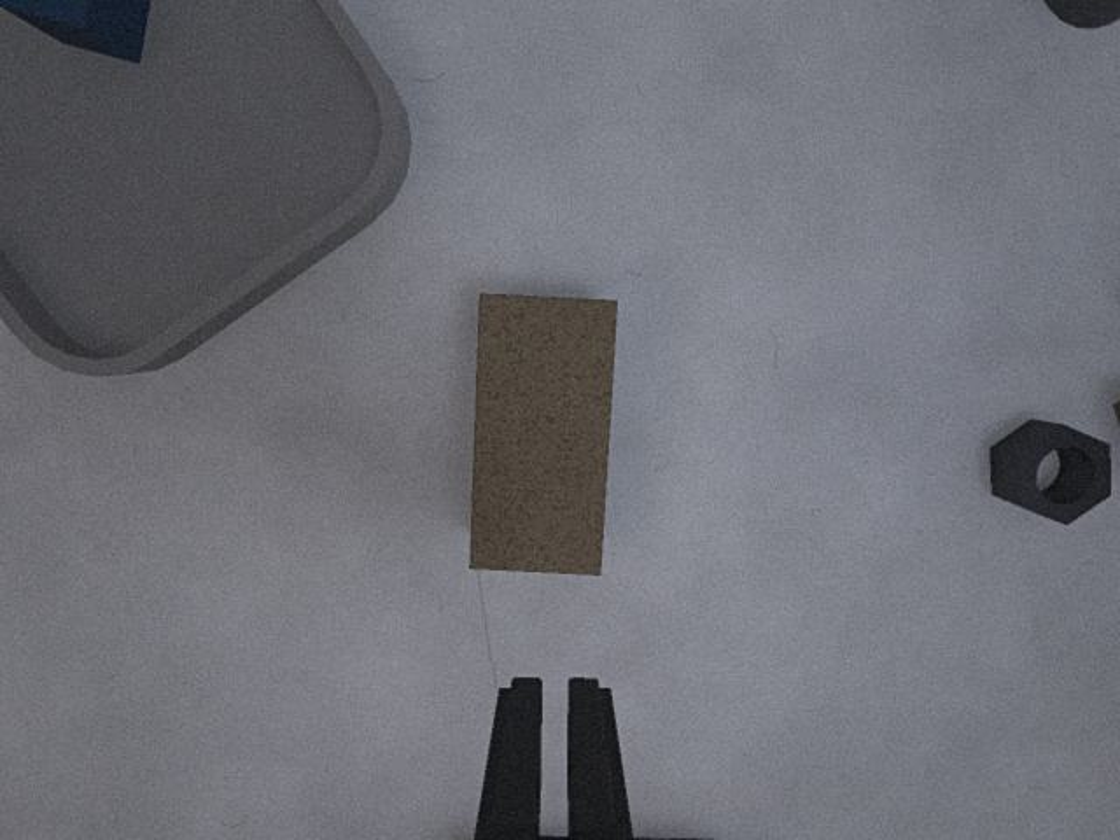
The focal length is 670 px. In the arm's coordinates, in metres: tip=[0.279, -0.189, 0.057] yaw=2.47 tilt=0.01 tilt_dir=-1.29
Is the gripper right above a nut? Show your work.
Nut: at (1073, 475)
Spot straight below the gripper: (557, 569)
Error right in the image ≈ 0.190 m
Error up in the image ≈ 0.028 m
Image right, in the arm's axes = (cos(yaw), sin(yaw)) = (cos(2.47), sin(2.47)) = (-0.783, 0.622)
Image up, in the arm's axes = (-sin(yaw), cos(yaw)) = (-0.622, -0.783)
Move = error right × image right + error up × image up = 0.190 × (-0.783, 0.622) + 0.028 × (-0.622, -0.783) = (-0.166, 0.096) m
Goal = tip + move = (0.279, -0.189) + (-0.166, 0.096) = (0.113, -0.093) m
Distance to move = √((-0.166)² + 0.096²) = 0.192 m
Lined up (within 0.02 m)? 0.192 ≥ 0.02, so no
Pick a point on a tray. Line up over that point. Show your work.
Tray: at (184, 174)
Spot straight below the gripper: (557, 569)
Error right in the image ≈ -0.135 m
Error up in the image ≈ 0.133 m
Image right, in the arm's axes = (cos(yaw), sin(yaw)) = (cos(2.47), sin(2.47)) = (-0.783, 0.622)
Image up, in the arm's axes = (-sin(yaw), cos(yaw)) = (-0.622, -0.783)
Move = error right × image right + error up × image up = -0.135 × (-0.783, 0.622) + 0.133 × (-0.622, -0.783) = (0.023, -0.188) m
Goal = tip + move = (0.279, -0.189) + (0.023, -0.188) = (0.302, -0.377) m
Distance to move = √(0.023² + (-0.188)²) = 0.189 m
Lined up to begin with (within 0.02 m)? 0.189 ≥ 0.02, so no
